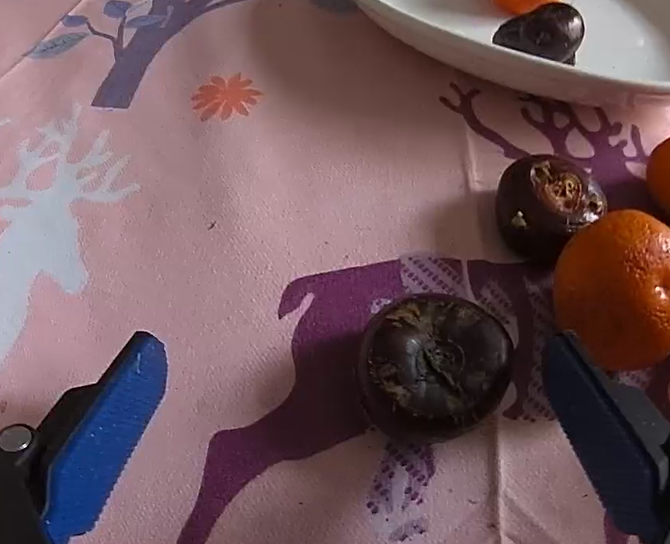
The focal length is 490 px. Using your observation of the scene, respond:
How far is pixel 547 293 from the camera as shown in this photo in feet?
0.495

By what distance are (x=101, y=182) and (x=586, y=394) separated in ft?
0.605

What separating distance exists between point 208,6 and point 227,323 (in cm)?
21.2

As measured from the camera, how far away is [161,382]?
116 mm

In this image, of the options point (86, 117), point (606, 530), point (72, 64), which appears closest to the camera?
point (606, 530)

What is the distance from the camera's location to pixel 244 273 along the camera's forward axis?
15.8 cm

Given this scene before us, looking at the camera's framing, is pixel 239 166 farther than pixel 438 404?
Yes

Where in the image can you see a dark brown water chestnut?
[437, 376]

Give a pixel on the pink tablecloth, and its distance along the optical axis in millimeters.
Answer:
(216, 192), 177 millimeters

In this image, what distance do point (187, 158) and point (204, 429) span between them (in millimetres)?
109

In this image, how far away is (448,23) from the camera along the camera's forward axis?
0.232 meters

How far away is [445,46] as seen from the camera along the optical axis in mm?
178

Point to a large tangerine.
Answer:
[627,289]

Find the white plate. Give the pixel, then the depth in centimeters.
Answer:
[637, 57], 22.0 centimeters

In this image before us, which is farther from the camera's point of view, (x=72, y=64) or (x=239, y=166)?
(x=72, y=64)

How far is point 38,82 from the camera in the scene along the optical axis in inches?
8.71

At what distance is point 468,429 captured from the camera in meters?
0.114

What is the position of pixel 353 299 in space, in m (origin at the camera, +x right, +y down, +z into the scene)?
(0.006, 0.009, 0.152)

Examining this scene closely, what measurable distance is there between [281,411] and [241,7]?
234 mm

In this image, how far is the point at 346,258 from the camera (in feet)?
0.527

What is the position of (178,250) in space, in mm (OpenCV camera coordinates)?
(-54, -7, 164)
